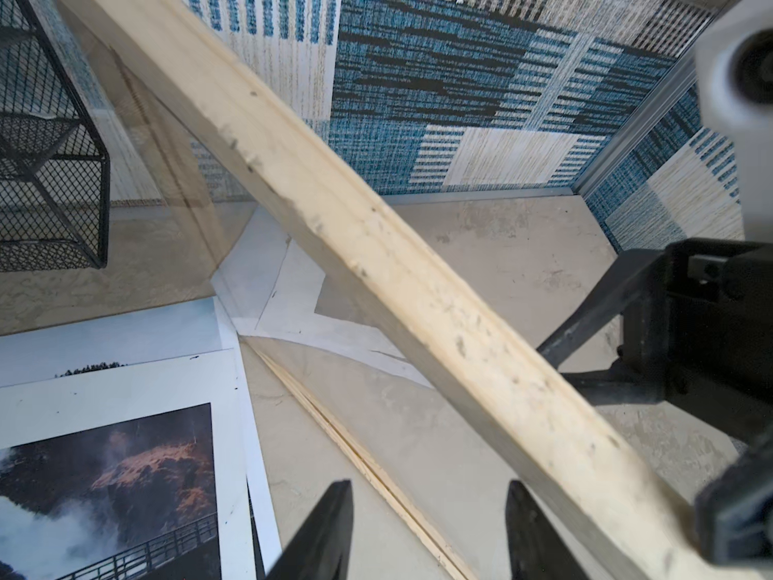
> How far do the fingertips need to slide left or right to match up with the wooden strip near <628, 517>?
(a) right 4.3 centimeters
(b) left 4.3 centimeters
(a) right 4.3 centimeters
